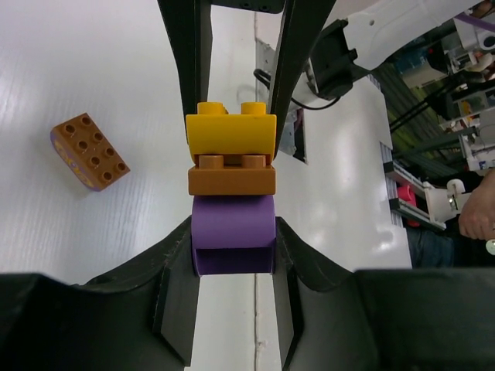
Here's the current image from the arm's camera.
Confirm or deny: the orange lego at <78, 139> is wider than 7.1 centimetres. Write 1 for yes and 0 for no.
=> 0
Estimate depth: the orange lego at <78, 139>. Reply in plain English.
=> In this image, the depth of the orange lego at <78, 139> is roughly 25.2 centimetres.
The orange lego at <78, 139>: how long? Reply in plain English.
=> The longest measurement of the orange lego at <78, 139> is around 6.1 centimetres.
